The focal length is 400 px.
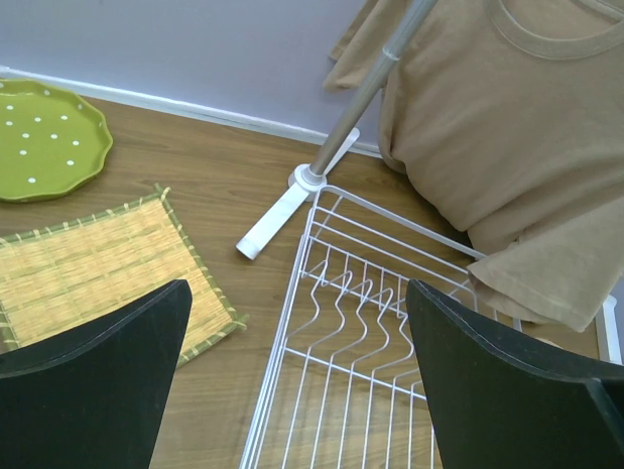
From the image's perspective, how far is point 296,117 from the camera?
28.14 inches

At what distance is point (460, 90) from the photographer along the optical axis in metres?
0.522

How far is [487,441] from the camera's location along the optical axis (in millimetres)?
82

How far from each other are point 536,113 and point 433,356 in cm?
41.9

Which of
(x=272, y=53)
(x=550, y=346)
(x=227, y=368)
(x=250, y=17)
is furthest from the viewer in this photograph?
(x=272, y=53)

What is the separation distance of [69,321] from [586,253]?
531 mm

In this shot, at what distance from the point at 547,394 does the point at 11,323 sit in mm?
473

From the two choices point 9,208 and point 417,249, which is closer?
point 9,208

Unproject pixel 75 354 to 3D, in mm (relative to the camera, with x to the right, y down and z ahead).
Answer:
(-49, 25, 80)

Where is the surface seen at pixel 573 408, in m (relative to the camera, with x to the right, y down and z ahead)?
(0.037, 0.025, 0.055)

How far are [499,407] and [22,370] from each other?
0.289 ft

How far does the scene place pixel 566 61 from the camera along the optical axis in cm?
39.2

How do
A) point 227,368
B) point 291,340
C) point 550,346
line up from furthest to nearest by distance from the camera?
point 291,340 > point 227,368 > point 550,346

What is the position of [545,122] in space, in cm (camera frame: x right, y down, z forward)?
(25.5, -12.2, 42.7)

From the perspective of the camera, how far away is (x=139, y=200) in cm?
50.6

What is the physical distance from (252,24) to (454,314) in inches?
22.67

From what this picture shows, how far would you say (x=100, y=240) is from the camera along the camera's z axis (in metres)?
0.465

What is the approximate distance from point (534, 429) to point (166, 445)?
1.331ft

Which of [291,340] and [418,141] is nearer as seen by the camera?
[291,340]

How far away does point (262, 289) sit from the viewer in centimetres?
51.8

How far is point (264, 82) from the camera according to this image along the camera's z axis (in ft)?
2.120

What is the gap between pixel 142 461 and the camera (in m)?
0.110

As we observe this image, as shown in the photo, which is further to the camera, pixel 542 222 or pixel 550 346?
pixel 542 222
